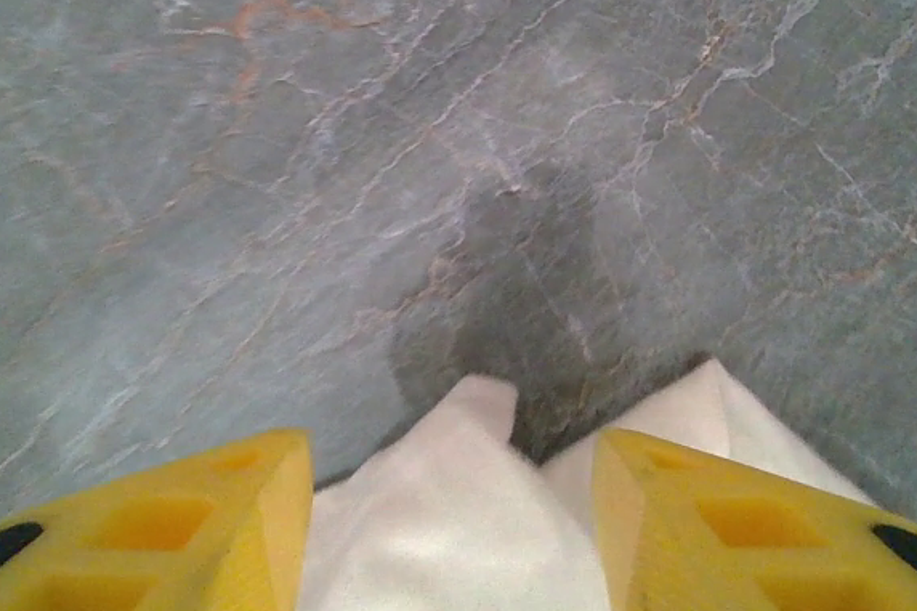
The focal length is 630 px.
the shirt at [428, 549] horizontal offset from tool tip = Left by 0.5 cm.
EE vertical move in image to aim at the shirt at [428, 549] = Down.
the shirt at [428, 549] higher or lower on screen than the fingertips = Lower.
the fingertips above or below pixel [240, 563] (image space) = Above.
